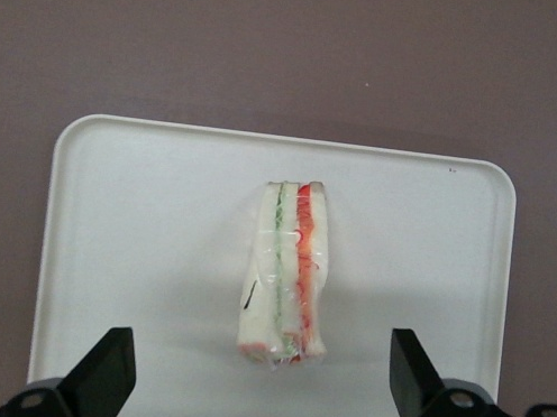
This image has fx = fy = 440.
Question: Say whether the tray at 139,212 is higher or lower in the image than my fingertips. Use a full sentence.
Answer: In the image, the tray at 139,212 appears higher than the fingertips.

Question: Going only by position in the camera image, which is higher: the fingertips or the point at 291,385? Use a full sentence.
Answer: The fingertips are higher in the camera image.

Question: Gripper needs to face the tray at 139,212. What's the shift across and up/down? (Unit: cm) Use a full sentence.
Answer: To line the gripper up with the tray at 139,212, it should move 11.3 centimetres to the left and 0.8 centimetres up.

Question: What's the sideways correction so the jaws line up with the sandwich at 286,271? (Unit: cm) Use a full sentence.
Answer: The horizontal offset in the image from the tool tip to the sandwich at 286,271 is 0.5 centimetres to the right.

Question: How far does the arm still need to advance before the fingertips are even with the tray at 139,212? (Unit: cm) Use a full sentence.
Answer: In the gripper's forward direction, the gap from the tips to the tray at 139,212 measures 18.7 centimetres.

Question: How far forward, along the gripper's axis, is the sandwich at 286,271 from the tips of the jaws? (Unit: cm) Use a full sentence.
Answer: The forward offset of the sandwich at 286,271 from the gripper's fingertips along the approach axis is 12.2 centimetres.

